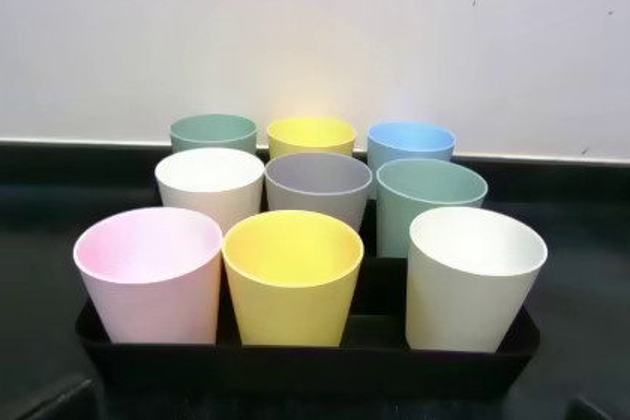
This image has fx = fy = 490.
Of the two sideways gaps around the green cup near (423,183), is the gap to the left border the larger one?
yes
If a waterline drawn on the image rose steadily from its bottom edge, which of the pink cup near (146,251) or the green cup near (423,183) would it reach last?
the green cup
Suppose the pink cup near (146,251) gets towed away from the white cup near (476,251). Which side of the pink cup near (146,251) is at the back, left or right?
right
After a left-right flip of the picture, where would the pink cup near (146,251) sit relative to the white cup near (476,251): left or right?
right
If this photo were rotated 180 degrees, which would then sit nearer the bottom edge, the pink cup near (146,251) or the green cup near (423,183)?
the green cup
